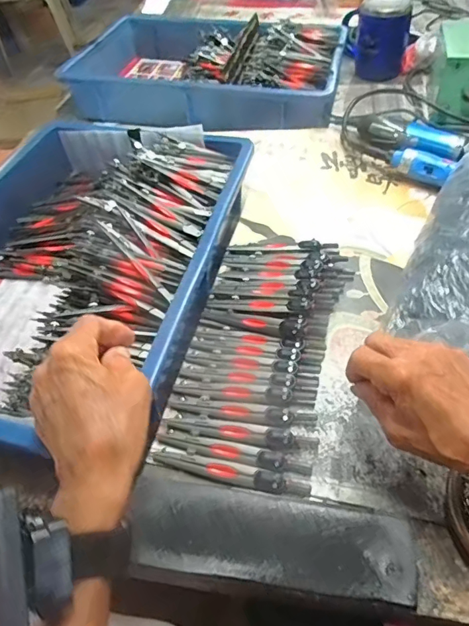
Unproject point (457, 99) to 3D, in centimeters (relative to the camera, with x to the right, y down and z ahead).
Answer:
(33.4, -31.9, 68.5)

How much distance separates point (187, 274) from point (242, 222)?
0.18 meters

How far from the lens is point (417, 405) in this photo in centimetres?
28.3

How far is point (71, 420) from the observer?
0.785 ft

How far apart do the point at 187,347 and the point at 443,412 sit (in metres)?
0.25

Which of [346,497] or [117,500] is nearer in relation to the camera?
[117,500]

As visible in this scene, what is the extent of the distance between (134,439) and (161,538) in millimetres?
125

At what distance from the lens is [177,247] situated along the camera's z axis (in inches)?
17.53

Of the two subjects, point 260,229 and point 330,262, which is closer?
point 330,262

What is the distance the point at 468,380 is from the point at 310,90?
50.4 cm

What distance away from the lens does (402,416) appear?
29.6 centimetres

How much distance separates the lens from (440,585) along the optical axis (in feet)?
1.02

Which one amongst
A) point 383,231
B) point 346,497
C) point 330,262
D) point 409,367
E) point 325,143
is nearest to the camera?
point 409,367

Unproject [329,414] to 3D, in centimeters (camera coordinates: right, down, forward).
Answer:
(8.3, 8.9, 39.8)

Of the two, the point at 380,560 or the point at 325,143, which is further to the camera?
the point at 325,143

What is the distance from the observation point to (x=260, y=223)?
1.892 feet

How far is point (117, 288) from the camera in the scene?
0.40 meters

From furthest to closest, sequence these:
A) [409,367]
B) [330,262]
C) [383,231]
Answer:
1. [383,231]
2. [330,262]
3. [409,367]

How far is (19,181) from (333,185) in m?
0.41

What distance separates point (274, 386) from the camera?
0.41 metres

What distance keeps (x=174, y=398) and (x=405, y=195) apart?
15.76 inches

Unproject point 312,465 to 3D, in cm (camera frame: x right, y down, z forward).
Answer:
(6.3, 12.2, 36.7)

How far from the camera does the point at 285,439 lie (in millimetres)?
371
